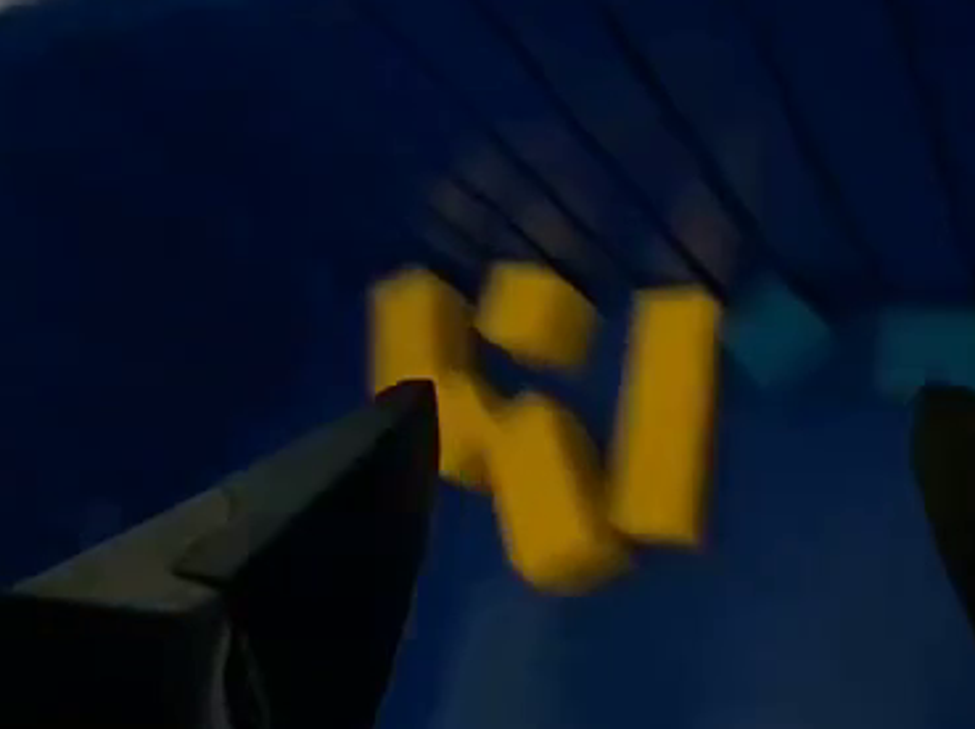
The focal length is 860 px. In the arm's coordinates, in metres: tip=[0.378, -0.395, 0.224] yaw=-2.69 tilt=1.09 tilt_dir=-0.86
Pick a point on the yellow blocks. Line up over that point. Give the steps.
Yellow blocks: at (564, 429)
Spot straight below the gripper: (917, 700)
Offset right in the image ≈ -0.104 m
Offset up in the image ≈ 0.100 m
Image right, in the arm's axes = (cos(yaw), sin(yaw)) = (cos(-2.69), sin(-2.69)) = (-0.900, -0.436)
Image up, in the arm's axes = (-sin(yaw), cos(yaw)) = (0.436, -0.900)
Move = offset right × image right + offset up × image up = -0.104 × (-0.900, -0.436) + 0.100 × (0.436, -0.900) = (0.137, -0.045) m
New position = tip + move = (0.378, -0.395) + (0.137, -0.045) = (0.515, -0.440) m
Length of the move = √(0.137² + (-0.045)²) = 0.144 m
Already lined up (within 0.02 m)? 0.144 ≥ 0.02, so no
